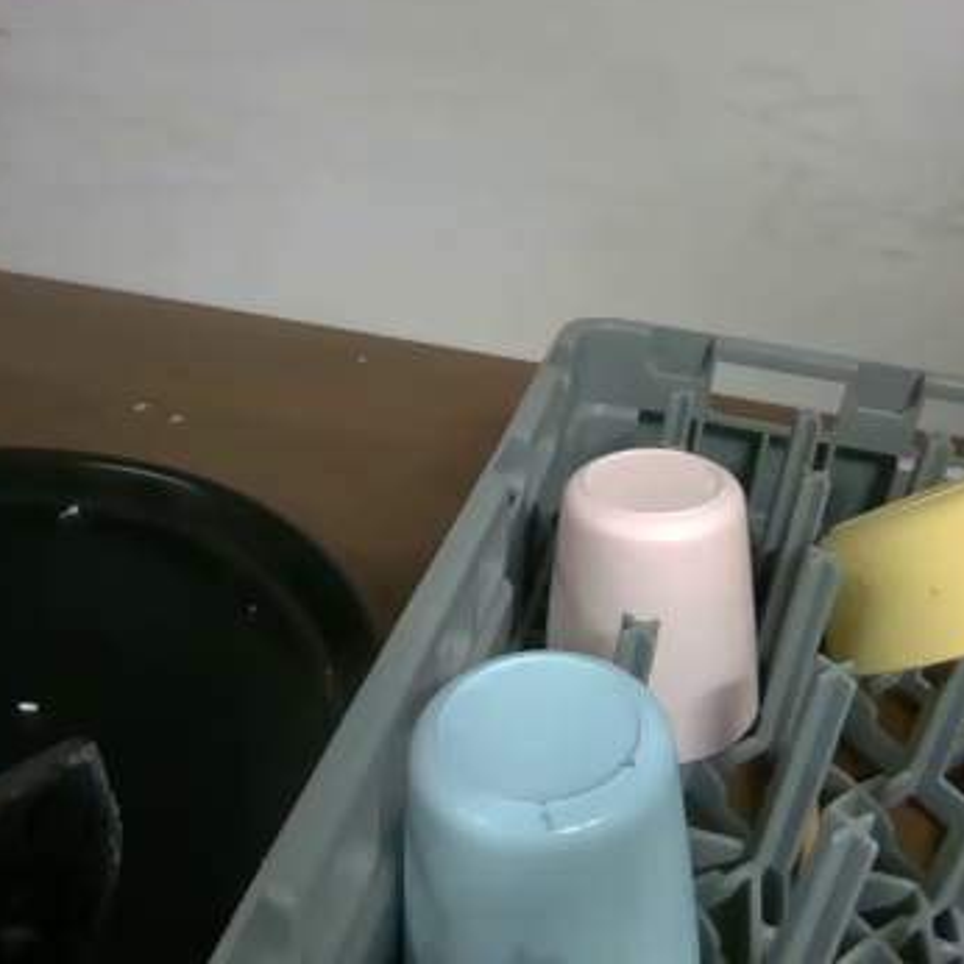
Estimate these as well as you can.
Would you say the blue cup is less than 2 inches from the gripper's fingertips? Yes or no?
No

